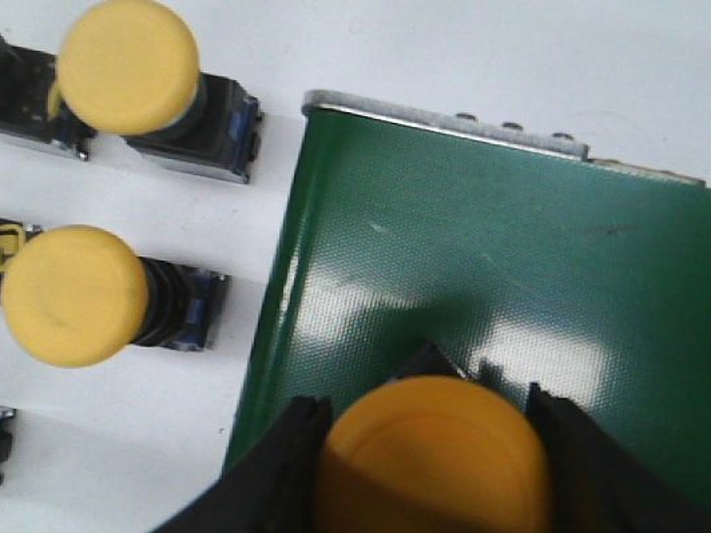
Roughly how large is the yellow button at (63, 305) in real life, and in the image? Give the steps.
Real span ≈ 3.7 cm
Edge pixels: (23, 346), (125, 244)
Apparent span = sqrt((125 - 23)^2 + (346 - 244)^2) = 144 px
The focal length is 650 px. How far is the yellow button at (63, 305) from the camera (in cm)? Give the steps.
Depth = focal length * real span / apparent span = 650 * 3.7 / 144 = 16.7 cm
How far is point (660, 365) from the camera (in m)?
0.17
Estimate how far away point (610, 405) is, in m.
0.17
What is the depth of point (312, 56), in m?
0.26
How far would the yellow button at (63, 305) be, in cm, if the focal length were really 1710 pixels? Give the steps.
Depth = focal length * real span / apparent span = 1710 * 3.7 / 144 = 43.9 cm
